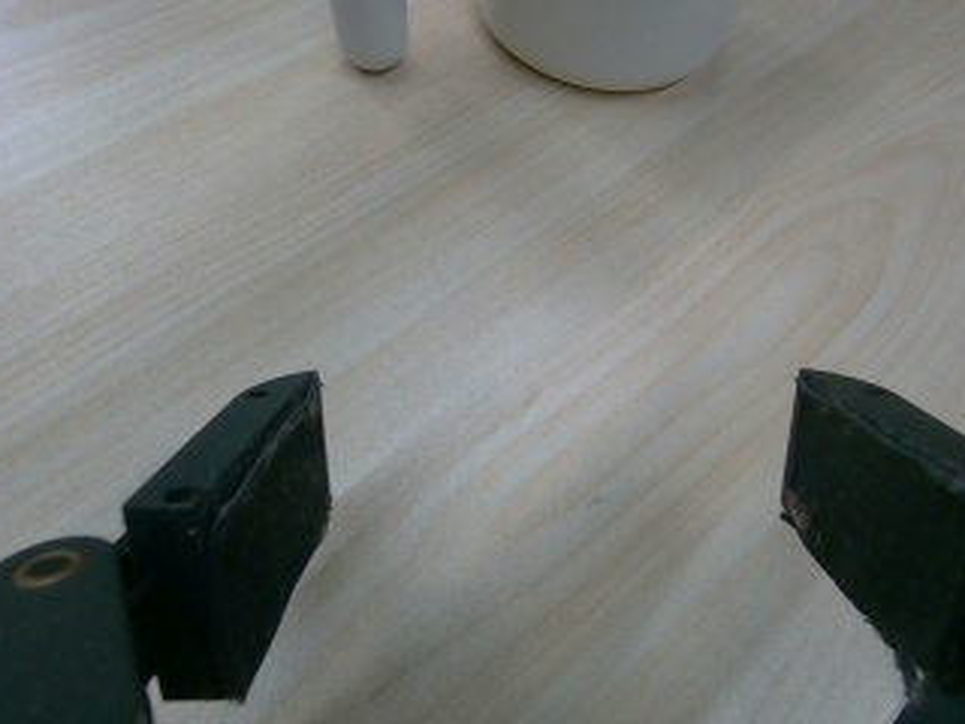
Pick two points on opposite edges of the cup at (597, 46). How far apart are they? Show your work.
True span ≈ 5.6 cm
Opposite edges: (502, 46), (719, 46)
Apparent span = 719 - 502 = 217 px
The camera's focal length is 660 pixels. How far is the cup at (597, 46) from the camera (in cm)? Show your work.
Depth = focal length · true span / apparent span = 660 · 5.6 / 217 = 17.0 cm
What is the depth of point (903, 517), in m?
0.073
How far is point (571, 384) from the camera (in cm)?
13.2
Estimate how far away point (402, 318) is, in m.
0.135
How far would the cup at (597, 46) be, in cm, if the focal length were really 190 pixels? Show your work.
Depth = focal length · true span / apparent span = 190 · 5.6 / 217 = 4.9 cm
